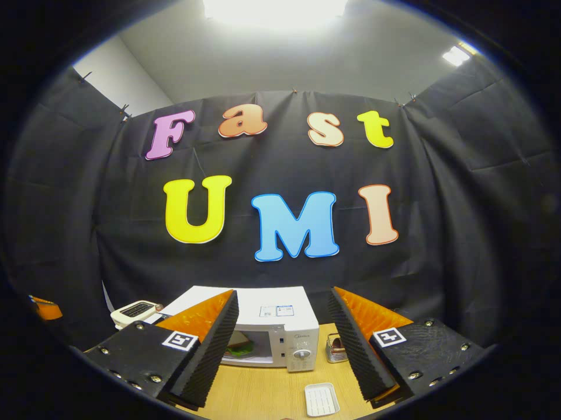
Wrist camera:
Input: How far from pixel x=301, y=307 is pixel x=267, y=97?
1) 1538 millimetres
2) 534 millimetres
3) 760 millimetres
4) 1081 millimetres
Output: 4
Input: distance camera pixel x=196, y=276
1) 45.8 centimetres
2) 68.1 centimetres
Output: 2
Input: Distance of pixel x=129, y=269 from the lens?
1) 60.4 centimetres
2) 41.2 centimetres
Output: 1
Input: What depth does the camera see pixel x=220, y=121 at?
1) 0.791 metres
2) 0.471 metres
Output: 1
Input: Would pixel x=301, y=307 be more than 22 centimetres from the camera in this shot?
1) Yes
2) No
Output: 1
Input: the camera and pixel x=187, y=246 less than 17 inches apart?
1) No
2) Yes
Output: 1
